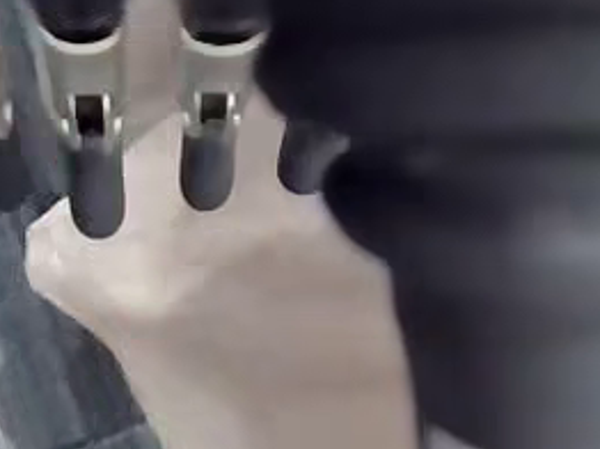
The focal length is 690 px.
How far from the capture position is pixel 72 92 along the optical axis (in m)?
0.137

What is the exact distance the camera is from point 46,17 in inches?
3.76

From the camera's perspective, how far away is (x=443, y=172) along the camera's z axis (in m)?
0.066

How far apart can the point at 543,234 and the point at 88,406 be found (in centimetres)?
59.8

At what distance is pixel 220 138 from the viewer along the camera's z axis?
15.9 cm

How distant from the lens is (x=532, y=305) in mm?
66

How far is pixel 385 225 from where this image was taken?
7.1 cm

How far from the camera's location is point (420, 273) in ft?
0.229

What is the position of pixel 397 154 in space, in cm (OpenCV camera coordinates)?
(0.8, -0.6, 6.8)

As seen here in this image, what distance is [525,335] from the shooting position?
0.068 m

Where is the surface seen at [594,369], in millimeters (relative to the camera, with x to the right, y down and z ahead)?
(26, 14, 69)

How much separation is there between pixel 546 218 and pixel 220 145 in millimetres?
107

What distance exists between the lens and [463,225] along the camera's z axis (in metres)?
0.065

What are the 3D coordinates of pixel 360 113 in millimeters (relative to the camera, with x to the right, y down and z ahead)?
(5, -10, 68)
